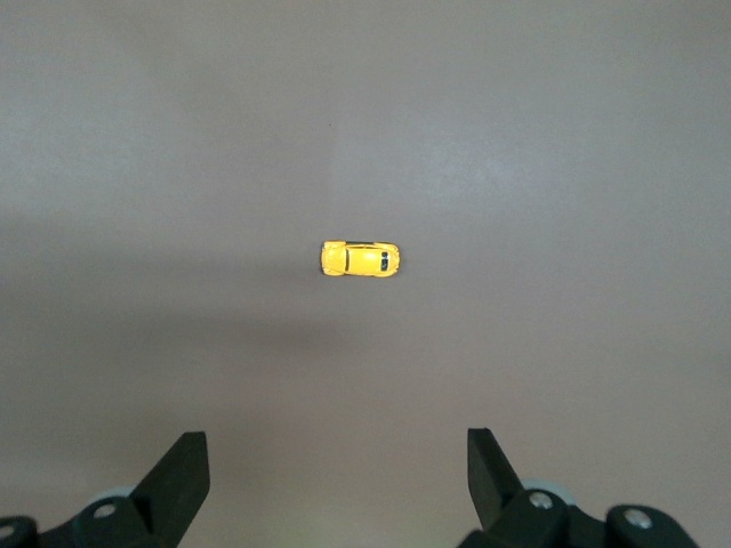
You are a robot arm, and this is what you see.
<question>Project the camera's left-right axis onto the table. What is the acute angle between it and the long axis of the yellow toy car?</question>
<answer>Approximately 2°.</answer>
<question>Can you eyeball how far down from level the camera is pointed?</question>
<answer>Approximately 82°.</answer>
